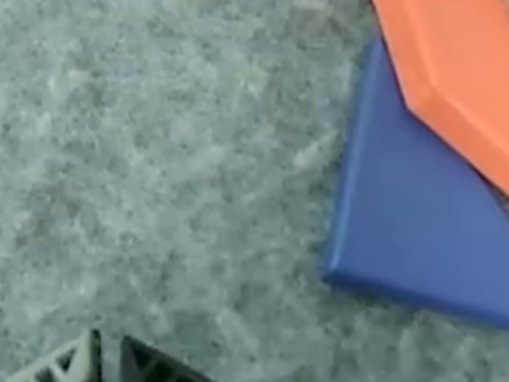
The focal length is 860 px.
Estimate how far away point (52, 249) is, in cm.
15.2
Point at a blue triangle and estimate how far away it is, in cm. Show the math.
Position in the image: (424, 236)
Endpoints: (344, 286), (486, 184)
Size in pixels = √((486 - 344)² + (286 - 184)²) = 175 px
Actual size ≈ 3.1 cm
Distance = focal length · actual size / size in pixels = 860 · 3.1 / 175 = 15.2 cm
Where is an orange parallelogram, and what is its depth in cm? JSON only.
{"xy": [454, 42], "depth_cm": 15.1}
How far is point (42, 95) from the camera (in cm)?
15.5
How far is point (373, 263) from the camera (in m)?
0.146
